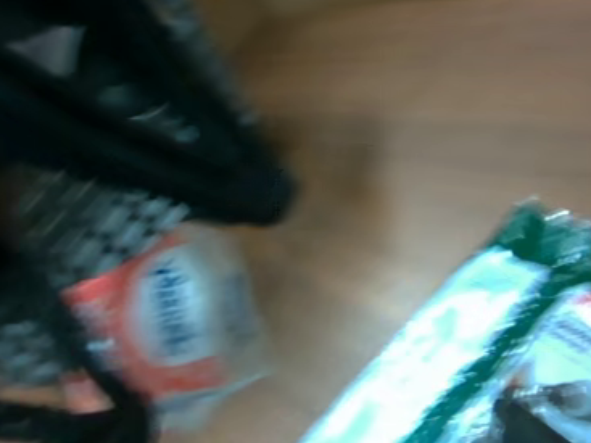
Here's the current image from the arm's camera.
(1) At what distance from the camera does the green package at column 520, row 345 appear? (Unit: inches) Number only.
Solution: 10.8
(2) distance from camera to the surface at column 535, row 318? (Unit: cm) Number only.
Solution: 28.1
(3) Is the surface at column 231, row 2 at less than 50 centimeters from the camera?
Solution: No
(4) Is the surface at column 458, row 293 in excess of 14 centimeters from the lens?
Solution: Yes
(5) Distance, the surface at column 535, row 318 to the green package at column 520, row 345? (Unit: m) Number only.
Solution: 0.018
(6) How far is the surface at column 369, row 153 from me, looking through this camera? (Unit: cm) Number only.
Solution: 49.2
